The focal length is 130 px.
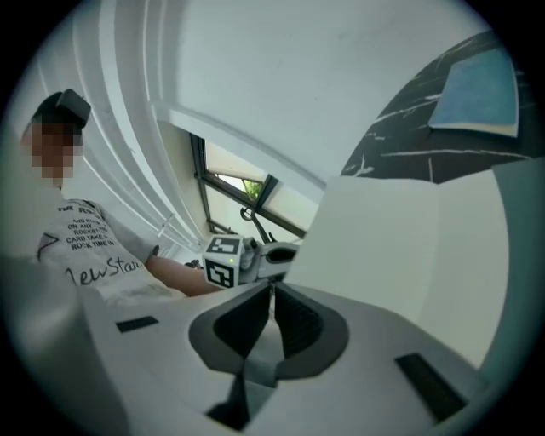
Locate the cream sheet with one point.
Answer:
(400, 248)

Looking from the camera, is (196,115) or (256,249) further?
(196,115)

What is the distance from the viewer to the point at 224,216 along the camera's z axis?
2.321 m

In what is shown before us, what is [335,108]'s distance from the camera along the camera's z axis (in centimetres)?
34.3

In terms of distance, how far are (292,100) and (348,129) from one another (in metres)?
0.236

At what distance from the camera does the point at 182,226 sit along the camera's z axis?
239.8 cm

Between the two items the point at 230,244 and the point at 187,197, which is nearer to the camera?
the point at 230,244

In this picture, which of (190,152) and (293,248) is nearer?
(293,248)

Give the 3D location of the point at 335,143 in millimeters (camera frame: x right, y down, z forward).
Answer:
(250, -308, 451)

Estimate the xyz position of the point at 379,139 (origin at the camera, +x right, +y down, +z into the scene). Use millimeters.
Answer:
(271, -205, 242)

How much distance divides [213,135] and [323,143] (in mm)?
557

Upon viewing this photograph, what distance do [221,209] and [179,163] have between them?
3.670ft

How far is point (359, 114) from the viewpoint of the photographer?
0.322m

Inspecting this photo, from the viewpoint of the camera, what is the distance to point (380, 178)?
7.81 inches

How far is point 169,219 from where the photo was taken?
1.805m

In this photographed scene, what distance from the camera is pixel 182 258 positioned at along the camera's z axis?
357.0 centimetres

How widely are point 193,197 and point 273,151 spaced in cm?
164.9

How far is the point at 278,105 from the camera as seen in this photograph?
1.340 ft
